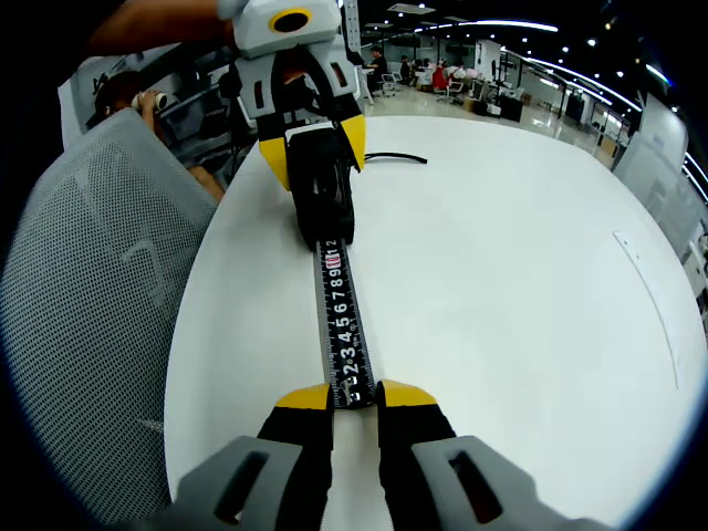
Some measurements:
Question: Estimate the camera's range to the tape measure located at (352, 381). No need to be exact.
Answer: That's 119 millimetres.

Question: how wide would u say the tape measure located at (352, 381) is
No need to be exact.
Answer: Probably around 24 millimetres.

